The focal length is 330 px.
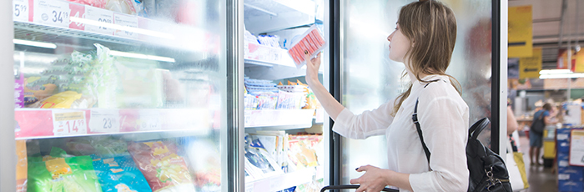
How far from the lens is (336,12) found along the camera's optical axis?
201 centimetres

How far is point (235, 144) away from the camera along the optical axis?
1.41 m

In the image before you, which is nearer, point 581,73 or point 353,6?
point 353,6

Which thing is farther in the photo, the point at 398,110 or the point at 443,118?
the point at 398,110

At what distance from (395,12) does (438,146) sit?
1090 mm

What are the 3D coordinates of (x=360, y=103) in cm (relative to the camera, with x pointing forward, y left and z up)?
(201, -42, -4)

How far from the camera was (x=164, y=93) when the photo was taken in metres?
1.37

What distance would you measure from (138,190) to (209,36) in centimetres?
69

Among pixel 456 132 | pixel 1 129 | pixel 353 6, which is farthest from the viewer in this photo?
pixel 353 6

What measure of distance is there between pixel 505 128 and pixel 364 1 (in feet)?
3.37

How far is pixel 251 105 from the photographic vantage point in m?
1.73

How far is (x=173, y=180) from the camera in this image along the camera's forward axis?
4.67ft

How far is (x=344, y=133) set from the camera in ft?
5.43

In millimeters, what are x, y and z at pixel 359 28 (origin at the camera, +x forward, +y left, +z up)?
(2018, -415, 410)

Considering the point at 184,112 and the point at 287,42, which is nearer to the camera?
the point at 184,112

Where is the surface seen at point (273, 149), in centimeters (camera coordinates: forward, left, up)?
(196, 11, -31)

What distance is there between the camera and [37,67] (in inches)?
41.9

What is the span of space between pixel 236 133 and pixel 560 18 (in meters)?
10.1

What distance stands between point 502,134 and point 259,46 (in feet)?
4.06

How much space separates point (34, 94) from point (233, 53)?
2.27 feet

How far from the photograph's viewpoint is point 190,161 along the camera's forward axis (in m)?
1.51

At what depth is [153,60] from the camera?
137cm

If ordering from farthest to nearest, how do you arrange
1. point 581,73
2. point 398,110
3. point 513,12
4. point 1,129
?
point 581,73 > point 513,12 > point 398,110 > point 1,129
